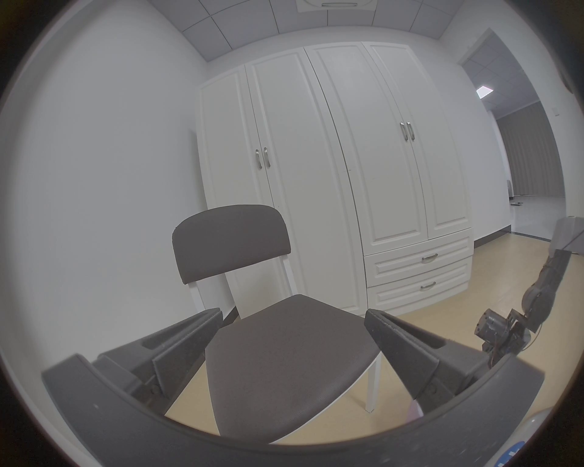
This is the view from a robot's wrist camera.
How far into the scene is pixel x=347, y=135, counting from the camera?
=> 69.2 centimeters
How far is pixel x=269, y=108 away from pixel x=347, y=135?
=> 45.0 centimeters
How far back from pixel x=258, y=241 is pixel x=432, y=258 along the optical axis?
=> 17.7 centimeters
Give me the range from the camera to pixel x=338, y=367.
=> 23.0 centimeters
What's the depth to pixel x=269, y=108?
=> 72.0 centimeters
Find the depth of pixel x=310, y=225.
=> 78.9 centimeters
